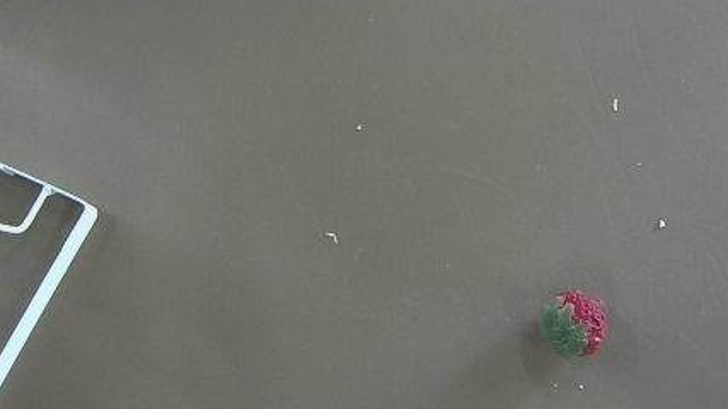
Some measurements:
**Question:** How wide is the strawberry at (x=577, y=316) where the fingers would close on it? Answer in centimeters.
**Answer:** 3.0cm

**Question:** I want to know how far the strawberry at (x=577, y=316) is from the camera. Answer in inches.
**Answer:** 15.1in

